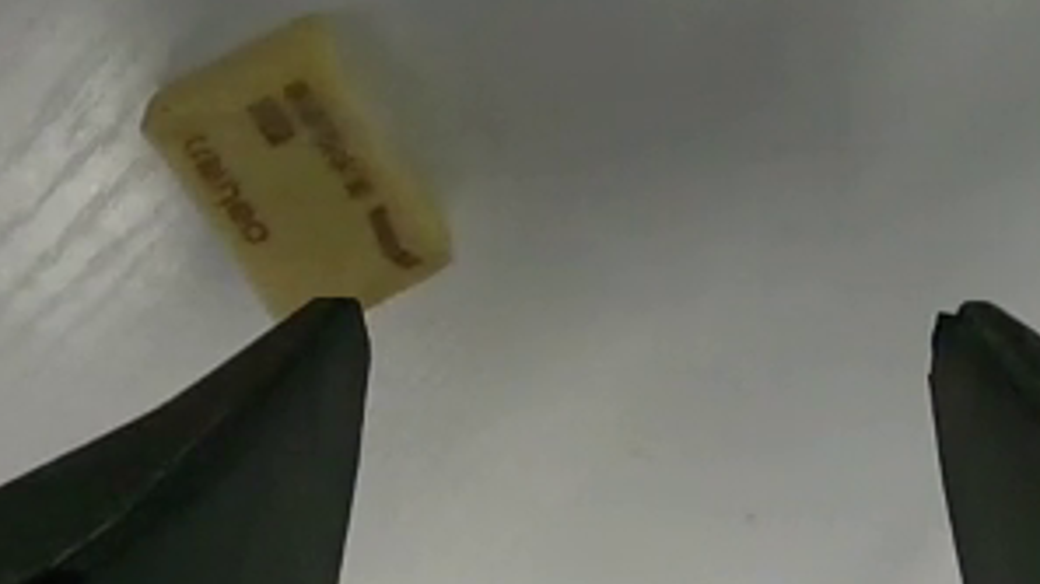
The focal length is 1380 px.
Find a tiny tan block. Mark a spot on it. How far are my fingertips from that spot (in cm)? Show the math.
Where the fingertips would meet: pixel (644, 346), depth ≈ 14.9 cm
Tiny tan block: pixel (302, 169), depth ≈ 15.3 cm
Ahead = object depth − fingertip depth = 15.3 − 14.9 = 0.4 cm
Right of the fingertips ≈ -3.8 cm
Down from the fingertips ≈ -1.9 cm
Distance = √(ahead² + right² + down²) = √(0.4² + (-3.8)² + (-1.9)²) = 4.3 cm
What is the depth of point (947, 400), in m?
0.15
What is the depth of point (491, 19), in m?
0.16
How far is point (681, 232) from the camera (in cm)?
17.7
